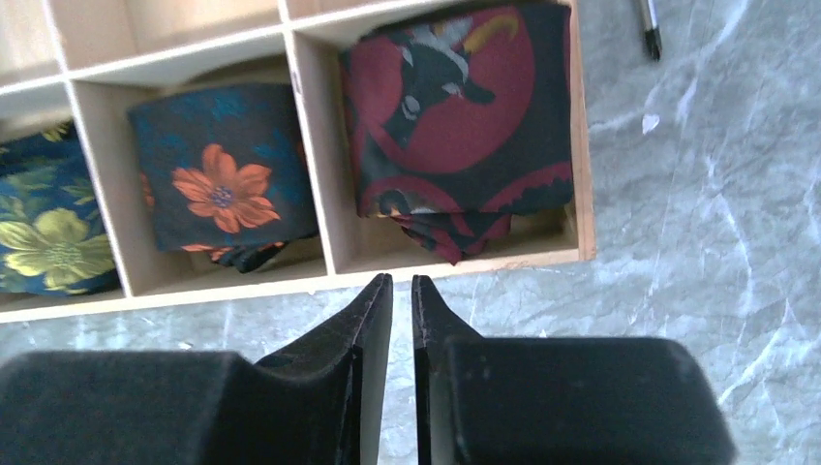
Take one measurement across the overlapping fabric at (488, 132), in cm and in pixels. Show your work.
Real span ≈ 9.1 cm
Edge pixels: (349, 140), (569, 128)
Apparent span = √((569 − 349)² + (140 − 128)²) = 220 px
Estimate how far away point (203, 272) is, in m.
0.235
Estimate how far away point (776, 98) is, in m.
0.194
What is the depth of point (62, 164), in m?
0.191
